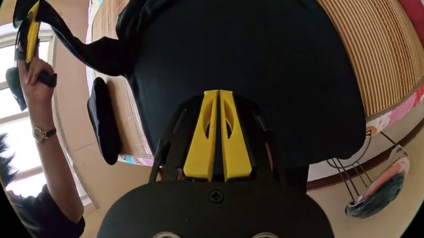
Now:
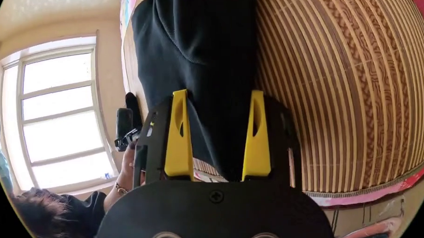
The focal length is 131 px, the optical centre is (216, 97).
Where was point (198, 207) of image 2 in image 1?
on the gripper
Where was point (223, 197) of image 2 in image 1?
on the gripper
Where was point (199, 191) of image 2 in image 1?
on the gripper
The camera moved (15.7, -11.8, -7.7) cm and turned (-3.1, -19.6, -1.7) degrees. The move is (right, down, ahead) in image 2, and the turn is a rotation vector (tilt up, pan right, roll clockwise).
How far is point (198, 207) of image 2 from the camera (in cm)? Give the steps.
Match in image 1: it moves with the camera, so can't triangulate
Depth ≈ 4.1 cm
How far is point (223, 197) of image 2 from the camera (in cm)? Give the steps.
Match in image 1: it moves with the camera, so can't triangulate
Depth ≈ 4.5 cm
